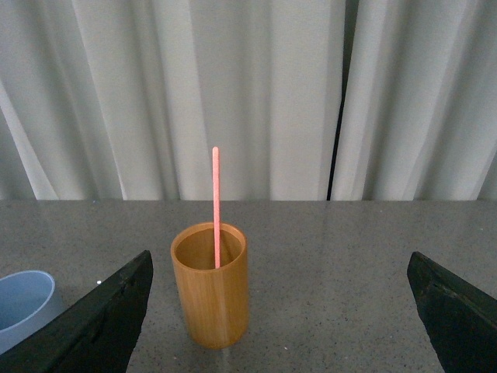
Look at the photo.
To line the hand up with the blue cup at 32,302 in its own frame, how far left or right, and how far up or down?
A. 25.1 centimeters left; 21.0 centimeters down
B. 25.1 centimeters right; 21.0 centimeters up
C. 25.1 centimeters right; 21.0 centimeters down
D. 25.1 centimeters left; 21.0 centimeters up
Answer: A.
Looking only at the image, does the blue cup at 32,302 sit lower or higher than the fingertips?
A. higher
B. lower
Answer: B.
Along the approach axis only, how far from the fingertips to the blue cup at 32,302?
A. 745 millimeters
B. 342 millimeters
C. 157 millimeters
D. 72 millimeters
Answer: C.
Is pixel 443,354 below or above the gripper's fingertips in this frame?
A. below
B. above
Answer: A.
